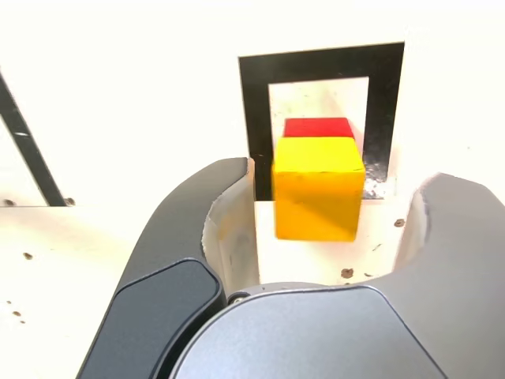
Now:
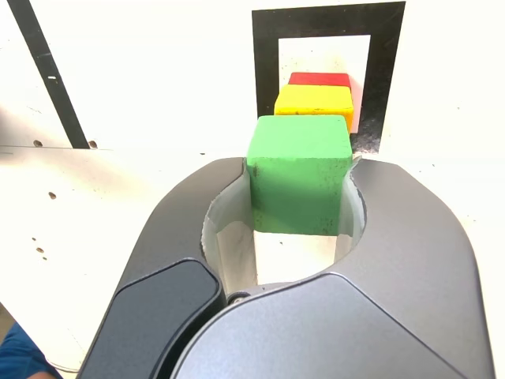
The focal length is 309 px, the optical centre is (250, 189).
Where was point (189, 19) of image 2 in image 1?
[170, 68]
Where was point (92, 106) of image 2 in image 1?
[67, 162]
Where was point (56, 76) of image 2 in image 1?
[26, 133]
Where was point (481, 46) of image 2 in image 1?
[489, 85]
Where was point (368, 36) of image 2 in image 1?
[367, 79]
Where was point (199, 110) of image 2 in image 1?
[185, 162]
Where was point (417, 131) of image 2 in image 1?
[425, 174]
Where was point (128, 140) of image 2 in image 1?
[108, 196]
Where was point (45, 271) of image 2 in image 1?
[22, 335]
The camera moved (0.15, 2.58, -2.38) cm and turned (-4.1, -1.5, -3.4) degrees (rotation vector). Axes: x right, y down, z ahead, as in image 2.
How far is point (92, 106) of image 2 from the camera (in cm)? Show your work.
Match in image 1: (67, 162)
Lens distortion: small
Without the rotation = (67, 162) rotated by (4.1, 1.5, 3.4) degrees = (79, 130)
Shift in y = 130 - 106 = 24 px
Pixels from centre = 130 - 189 = -59 px
Depth = (focal length · move down - pixels from centre · move ahead) / shift = (309 · 2.58 - (-59) · (-2.38)) / 24 = (797.22 - 140.42) / 24 = 656.8 / 24 = 27.4 cm
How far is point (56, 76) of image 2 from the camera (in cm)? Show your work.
Match in image 1: (26, 133)
Lens distortion: small
Without the rotation = (26, 133) rotated by (4.1, 1.5, 3.4) degrees = (39, 98)
Shift in y = 98 - 76 = 22 px
Pixels from centre = 98 - 189 = -91 px
Depth = (focal length · move down - pixels from centre · move ahead) / shift = (309 · 2.58 - (-91) · (-2.38)) / 22 = (797.22 - 216.58) / 22 = 580.64 / 22 = 26.4 cm
